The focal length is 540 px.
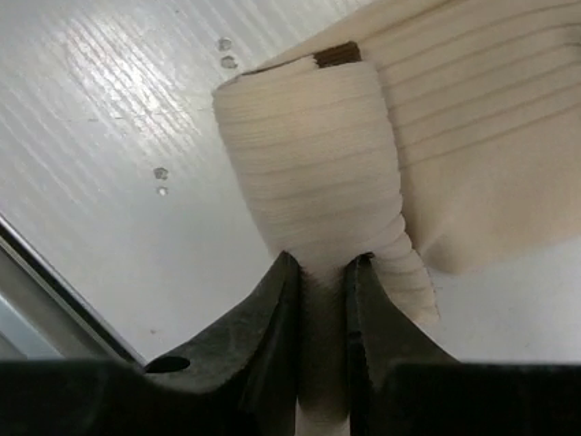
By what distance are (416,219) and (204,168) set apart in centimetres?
6.5

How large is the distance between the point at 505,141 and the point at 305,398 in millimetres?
88

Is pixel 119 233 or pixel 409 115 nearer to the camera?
pixel 409 115

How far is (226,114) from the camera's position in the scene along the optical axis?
13.4 centimetres

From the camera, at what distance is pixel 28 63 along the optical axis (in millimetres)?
159

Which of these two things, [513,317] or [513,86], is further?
[513,317]

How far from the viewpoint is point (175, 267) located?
17.3cm

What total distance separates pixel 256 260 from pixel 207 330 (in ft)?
0.26

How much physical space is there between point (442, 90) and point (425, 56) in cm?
1.0

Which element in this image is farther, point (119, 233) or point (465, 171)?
point (119, 233)

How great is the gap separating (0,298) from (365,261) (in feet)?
0.38

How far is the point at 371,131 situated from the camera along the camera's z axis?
13.3 cm

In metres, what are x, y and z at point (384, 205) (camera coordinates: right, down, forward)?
(0.024, -0.003, 0.137)

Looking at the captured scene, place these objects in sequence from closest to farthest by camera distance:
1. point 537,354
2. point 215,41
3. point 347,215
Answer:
1. point 347,215
2. point 215,41
3. point 537,354

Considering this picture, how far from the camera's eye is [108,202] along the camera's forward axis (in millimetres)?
168

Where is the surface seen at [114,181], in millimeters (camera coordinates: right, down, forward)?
(-52, -11, 167)

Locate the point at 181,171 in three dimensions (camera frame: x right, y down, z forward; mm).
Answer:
(-33, -14, 165)

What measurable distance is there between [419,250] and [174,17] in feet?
0.32

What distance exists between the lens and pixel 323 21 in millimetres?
154

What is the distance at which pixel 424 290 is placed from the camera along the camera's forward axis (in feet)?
0.49

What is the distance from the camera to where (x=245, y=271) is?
0.17m

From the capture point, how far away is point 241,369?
0.07 metres

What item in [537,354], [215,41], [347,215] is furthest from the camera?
[537,354]
